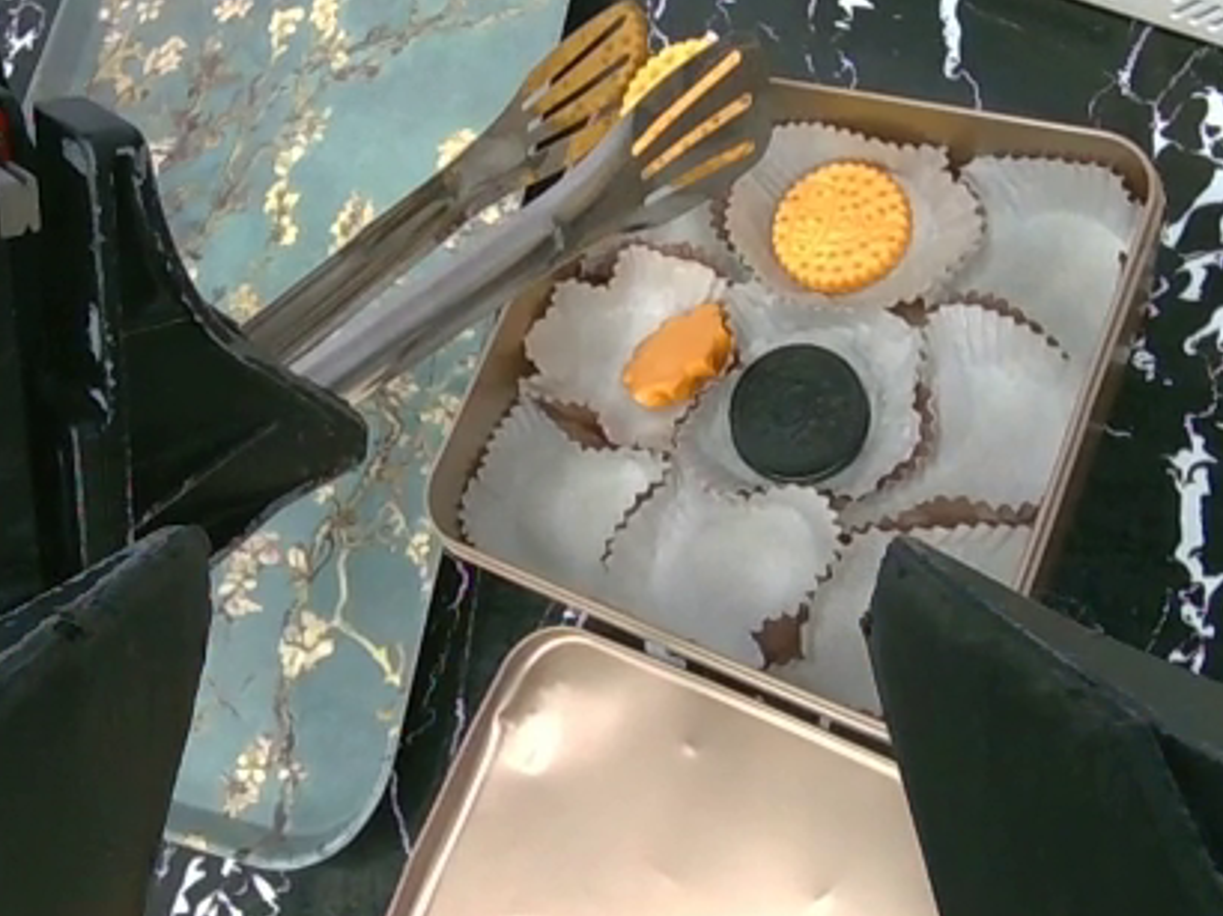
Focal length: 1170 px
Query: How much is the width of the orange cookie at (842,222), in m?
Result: 0.046 metres.
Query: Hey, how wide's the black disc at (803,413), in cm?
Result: 4.4 centimetres.
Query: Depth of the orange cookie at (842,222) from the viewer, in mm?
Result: 401 millimetres.
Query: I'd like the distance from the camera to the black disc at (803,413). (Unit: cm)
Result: 38.5 centimetres.
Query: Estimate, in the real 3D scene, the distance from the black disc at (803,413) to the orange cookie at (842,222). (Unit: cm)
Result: 7.0 centimetres.
